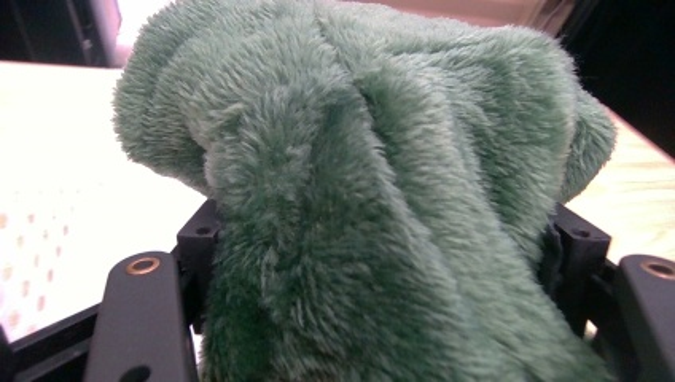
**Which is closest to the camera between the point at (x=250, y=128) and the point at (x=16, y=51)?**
The point at (x=250, y=128).

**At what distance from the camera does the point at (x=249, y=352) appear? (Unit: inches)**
2.5 in.

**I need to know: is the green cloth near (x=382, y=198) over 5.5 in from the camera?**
No.

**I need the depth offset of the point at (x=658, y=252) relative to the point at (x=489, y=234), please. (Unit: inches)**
10.2 in.

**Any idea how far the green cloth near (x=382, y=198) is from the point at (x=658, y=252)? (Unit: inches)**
15.6 in.

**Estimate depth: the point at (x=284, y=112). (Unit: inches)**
2.7 in.

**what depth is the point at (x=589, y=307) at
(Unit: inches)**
2.9 in.

